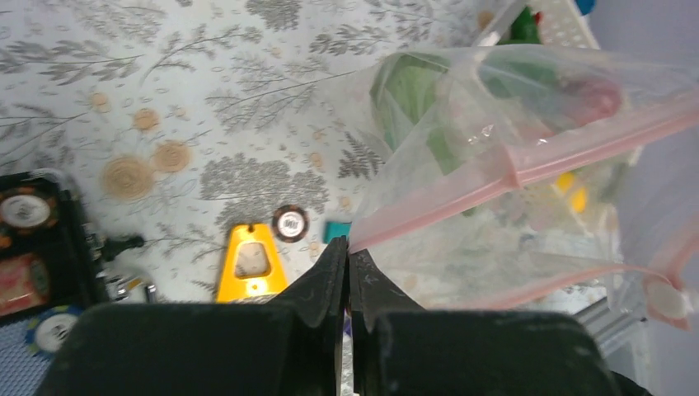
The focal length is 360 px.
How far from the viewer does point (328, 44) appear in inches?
15.65

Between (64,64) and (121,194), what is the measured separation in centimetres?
11.6

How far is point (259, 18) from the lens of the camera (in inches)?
14.34

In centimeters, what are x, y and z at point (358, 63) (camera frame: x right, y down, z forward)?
(0.9, -16.2, 41.4)

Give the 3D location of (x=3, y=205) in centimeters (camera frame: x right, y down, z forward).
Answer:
(-25.3, 0.3, 25.6)

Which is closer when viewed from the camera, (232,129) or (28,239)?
(28,239)

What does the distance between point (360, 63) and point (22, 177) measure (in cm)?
32.9

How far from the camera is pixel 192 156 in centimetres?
33.5

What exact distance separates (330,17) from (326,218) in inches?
8.92

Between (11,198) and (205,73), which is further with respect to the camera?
(205,73)

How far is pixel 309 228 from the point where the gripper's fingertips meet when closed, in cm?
24.0

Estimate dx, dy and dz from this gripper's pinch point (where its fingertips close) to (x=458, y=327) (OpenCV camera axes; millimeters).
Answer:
(12, -7, -116)

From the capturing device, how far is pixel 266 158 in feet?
1.201

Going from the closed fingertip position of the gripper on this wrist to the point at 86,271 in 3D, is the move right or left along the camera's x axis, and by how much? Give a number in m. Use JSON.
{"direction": "left", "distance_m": 0.198}

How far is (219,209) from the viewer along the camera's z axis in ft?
1.131

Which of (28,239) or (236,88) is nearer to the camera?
(28,239)

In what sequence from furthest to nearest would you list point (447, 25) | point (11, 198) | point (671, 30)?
point (671, 30) > point (447, 25) > point (11, 198)

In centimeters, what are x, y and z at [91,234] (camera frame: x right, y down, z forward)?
(-19.9, 2.5, 26.9)

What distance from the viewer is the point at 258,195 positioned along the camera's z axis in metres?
0.361

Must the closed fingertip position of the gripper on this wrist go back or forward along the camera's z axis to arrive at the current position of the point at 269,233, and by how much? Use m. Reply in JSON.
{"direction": "forward", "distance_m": 0.203}

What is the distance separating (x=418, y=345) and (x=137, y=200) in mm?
345

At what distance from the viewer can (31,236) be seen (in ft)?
0.879

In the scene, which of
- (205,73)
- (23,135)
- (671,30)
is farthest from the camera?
(671,30)

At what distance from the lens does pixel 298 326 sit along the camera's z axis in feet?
0.132

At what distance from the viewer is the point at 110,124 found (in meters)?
0.307

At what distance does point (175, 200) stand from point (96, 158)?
2.81 inches

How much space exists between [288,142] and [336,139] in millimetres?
57
